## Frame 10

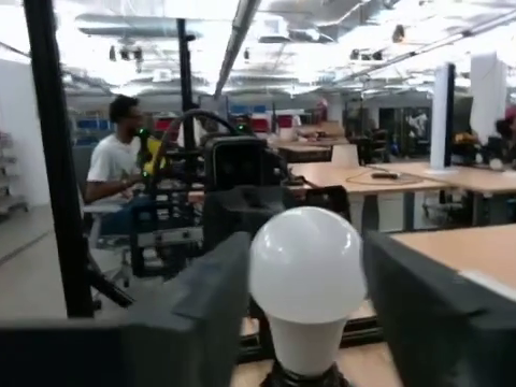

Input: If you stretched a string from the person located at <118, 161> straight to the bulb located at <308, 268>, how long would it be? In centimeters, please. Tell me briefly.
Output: Around 210 cm, point to point.
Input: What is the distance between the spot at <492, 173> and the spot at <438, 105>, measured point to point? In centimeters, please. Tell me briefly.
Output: Just about 69 cm.
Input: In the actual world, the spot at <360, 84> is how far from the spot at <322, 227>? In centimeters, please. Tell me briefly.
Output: approx 535 cm
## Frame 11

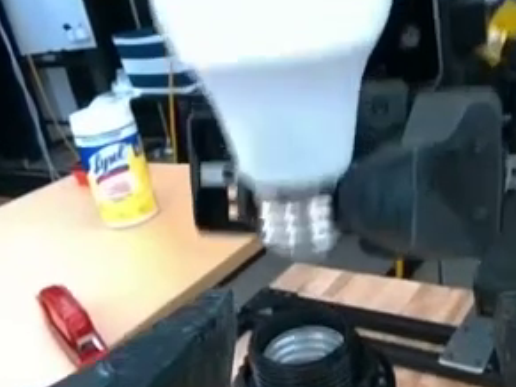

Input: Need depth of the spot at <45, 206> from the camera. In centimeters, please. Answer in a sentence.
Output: It's about 122 cm away.
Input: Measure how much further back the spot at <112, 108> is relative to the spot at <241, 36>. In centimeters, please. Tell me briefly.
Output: 83 cm behind.
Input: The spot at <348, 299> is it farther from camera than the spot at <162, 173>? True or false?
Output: false
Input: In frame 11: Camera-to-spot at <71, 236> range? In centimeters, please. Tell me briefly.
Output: About 105 cm.
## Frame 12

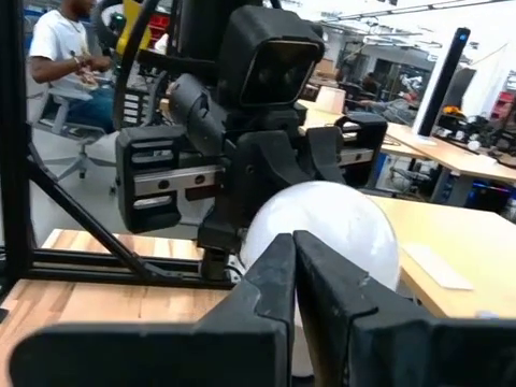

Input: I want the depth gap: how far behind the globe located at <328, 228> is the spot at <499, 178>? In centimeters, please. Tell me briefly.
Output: Around 209 cm, I think.
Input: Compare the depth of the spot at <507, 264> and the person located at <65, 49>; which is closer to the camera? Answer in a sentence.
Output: The spot at <507, 264> is closest.
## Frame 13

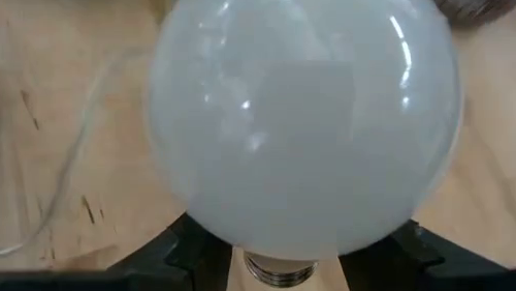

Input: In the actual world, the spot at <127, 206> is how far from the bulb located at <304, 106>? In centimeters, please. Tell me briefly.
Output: 16 cm or so.
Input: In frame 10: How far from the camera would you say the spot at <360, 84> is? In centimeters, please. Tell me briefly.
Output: 503 cm.
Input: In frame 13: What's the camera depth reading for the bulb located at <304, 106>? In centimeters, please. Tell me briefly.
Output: Maybe 6 cm.
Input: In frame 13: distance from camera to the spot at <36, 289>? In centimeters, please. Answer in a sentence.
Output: It's roughly 3 cm from the lens.
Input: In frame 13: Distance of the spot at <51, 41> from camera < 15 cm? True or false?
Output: false
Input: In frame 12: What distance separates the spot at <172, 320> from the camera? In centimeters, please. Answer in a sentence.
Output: That's 61 cm.
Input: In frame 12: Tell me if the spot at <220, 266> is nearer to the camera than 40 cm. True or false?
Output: false
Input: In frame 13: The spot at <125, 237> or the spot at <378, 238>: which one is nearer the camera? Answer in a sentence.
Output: The spot at <378, 238> sits closer.
